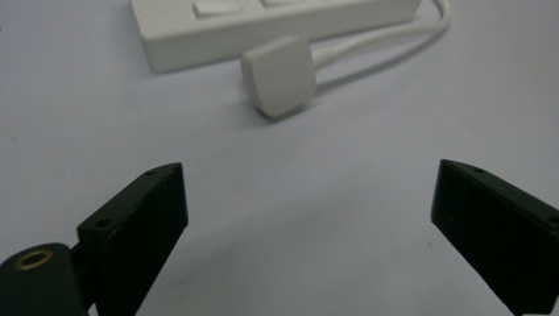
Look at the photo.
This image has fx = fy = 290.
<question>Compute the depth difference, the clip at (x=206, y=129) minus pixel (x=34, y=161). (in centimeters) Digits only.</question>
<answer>Not in view.</answer>
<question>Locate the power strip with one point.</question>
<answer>(x=264, y=23)</answer>
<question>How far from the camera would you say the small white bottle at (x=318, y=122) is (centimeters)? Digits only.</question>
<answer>Not in this picture.</answer>
